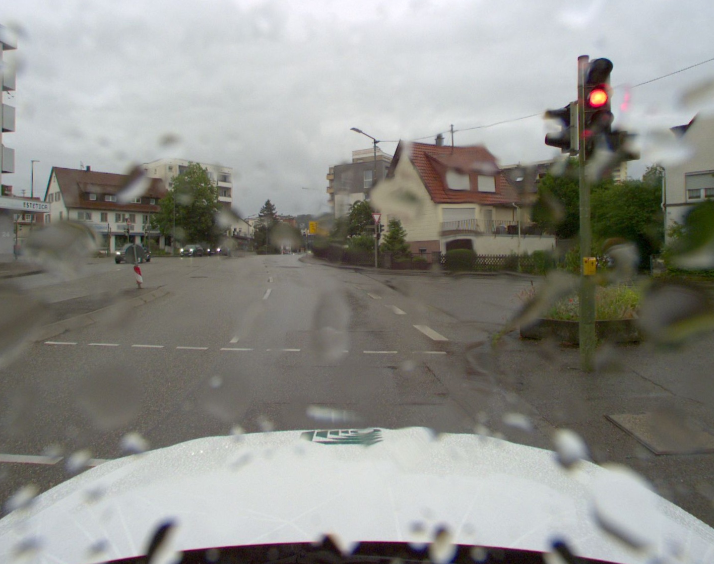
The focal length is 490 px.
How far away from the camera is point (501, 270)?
87.1ft

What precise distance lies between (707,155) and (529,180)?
32.5m

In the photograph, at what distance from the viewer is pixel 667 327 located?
7.83m

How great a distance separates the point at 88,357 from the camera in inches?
260

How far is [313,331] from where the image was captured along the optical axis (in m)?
8.66

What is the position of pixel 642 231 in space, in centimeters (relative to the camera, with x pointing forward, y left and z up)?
(2800, -1585, 286)

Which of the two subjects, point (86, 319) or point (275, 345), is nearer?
point (275, 345)

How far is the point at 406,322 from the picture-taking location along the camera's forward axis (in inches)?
386

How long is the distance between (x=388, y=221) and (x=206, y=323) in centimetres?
2420

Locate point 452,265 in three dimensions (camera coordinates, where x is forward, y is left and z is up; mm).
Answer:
(29047, -5550, 1042)

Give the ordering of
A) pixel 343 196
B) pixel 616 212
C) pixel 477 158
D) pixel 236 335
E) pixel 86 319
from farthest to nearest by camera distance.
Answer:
pixel 343 196, pixel 477 158, pixel 616 212, pixel 86 319, pixel 236 335

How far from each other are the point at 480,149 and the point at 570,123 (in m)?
35.3

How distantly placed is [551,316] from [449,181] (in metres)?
27.6

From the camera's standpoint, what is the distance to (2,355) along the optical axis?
6551 mm

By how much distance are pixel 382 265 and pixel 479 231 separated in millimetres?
7680

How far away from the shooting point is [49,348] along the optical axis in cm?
708

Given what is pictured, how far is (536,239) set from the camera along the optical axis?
32.6m

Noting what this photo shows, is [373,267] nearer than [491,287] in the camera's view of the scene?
No

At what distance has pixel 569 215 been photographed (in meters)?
39.5

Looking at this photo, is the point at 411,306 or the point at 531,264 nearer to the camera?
the point at 411,306

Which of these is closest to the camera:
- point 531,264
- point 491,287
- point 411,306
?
point 411,306

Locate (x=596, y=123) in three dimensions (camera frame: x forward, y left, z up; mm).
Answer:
(5322, -2585, 1708)

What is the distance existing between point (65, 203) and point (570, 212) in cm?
6434
